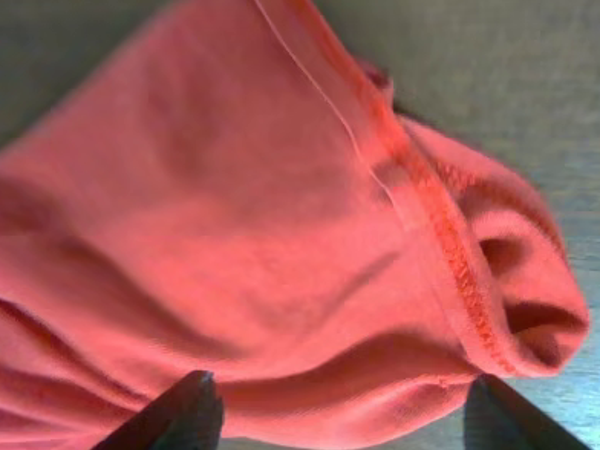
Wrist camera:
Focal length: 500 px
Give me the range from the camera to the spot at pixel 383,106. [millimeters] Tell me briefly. Roughly 152 mm.
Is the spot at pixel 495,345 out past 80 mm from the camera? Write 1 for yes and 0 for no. 1
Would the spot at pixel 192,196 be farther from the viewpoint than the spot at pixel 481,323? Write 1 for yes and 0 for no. 1
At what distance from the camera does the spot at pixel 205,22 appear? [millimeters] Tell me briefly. Maybe 161 mm.
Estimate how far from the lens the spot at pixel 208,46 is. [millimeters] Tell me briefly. Estimated at 163 mm.
